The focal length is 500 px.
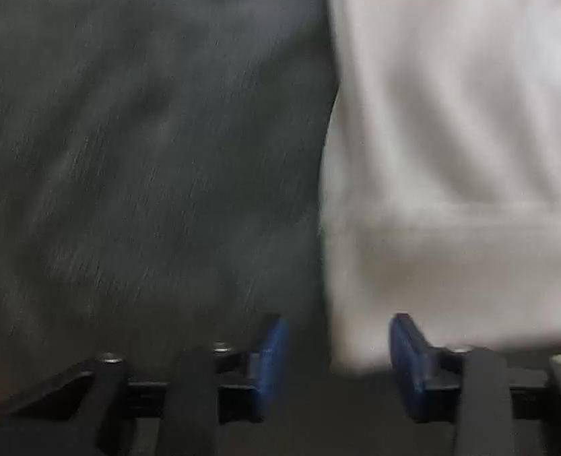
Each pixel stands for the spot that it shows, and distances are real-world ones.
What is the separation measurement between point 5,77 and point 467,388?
255 millimetres

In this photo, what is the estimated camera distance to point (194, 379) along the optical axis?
0.092 metres

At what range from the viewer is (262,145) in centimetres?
22.7

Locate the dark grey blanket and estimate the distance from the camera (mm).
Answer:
[49, 71], 229 mm

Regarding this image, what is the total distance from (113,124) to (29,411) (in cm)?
16.9

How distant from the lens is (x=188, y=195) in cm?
22.3

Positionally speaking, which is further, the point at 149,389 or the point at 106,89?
the point at 106,89

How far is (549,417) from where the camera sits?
8.0 centimetres

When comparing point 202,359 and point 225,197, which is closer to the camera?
point 202,359

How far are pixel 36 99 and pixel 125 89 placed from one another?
4.9cm

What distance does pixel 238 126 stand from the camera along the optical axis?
0.228 meters

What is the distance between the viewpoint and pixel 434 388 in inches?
3.67

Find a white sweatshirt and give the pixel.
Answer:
(534, 71)

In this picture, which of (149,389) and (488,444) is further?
(149,389)

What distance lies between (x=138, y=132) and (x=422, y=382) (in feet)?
0.586

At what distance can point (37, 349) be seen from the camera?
20.8 cm

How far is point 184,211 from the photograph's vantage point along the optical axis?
22.1cm

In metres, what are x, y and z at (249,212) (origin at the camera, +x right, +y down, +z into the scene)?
(-0.014, -0.007, 0.223)

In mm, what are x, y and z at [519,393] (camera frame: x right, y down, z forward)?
(46, 33, 87)
